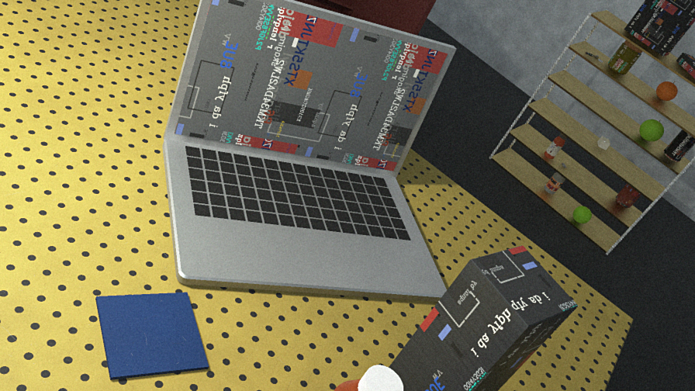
### Depth check: which is nearer the camera, pixel <290, 219> or the tile near <150, 334>?
[1] the tile near <150, 334>
[2] pixel <290, 219>
[1]

### Depth estimate for pixel <270, 128>, please.
[1] 20.8 inches
[2] 31.3 inches
[2]

### Need depth of the laptop near <299, 152> from the camera.
[1] 15.2 inches
[2] 32.6 inches
[2]

### From where this photo was taken, how far away is pixel <206, 385>?
[1] 10.6 inches
[2] 5.1 inches
[3] 22.1 inches
[4] 46.0 inches
[3]

### What distance separates the box near <484, 325> from the camera?
[1] 5.1 inches
[2] 20.8 inches
[3] 10.3 inches
[4] 2.5 inches
[2]

### Report the point-to-point distance between the laptop near <299, 152> and the tile near <150, 334>.
[1] 27.8 inches
[2] 12.9 inches
[2]

### How far off is pixel <175, 68> from whoever took this picture?
[1] 278.2 inches
[2] 139.8 inches
[3] 35.3 inches
[4] 70.3 inches
[3]

